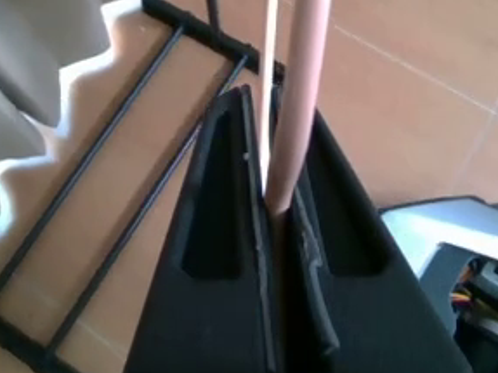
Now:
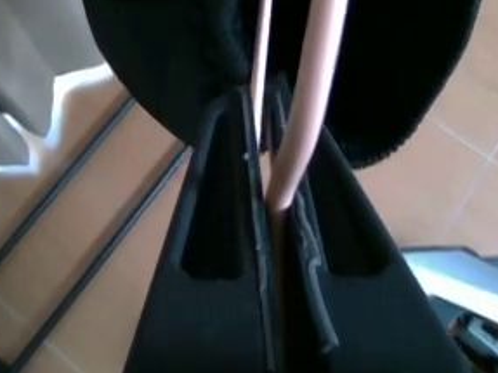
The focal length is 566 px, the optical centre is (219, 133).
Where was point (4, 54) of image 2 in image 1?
[14, 50]
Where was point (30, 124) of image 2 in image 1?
[43, 117]
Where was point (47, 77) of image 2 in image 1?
[55, 71]
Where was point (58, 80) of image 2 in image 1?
[63, 72]
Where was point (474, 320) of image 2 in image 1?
[487, 264]
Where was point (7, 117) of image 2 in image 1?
[24, 114]
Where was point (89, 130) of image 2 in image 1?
[102, 116]
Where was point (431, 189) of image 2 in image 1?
[436, 147]
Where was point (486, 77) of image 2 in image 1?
[483, 33]
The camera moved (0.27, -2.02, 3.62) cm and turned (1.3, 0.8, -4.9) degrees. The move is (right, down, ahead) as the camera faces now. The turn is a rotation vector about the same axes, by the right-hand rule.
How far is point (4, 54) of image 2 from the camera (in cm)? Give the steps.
In image 1: (14, 50)
Lens distortion: small
With the camera's turn undone = (14, 50) rotated by (-1.3, -0.8, 4.9) degrees = (13, 45)
Parallax in x = 13 - 4 = 9 px, too small to triangulate
Depth ≈ 91.6 cm
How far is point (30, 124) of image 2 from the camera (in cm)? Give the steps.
In image 1: (43, 117)
Lens distortion: small
With the camera's turn undone = (43, 117) rotated by (-1.3, -0.8, 4.9) degrees = (36, 114)
Parallax in y = 114 - 124 = -10 px
Pixels from centre = 114 - 133 = -19 px
Depth = (focal length × move down - pixels from centre × move ahead) / parallax = (566 × (-2.02) - (-19) × 3.62) / (-10) = (-1143.32 - (-68.78)) / (-10) = -1074.54 / (-10) = 107.5 cm
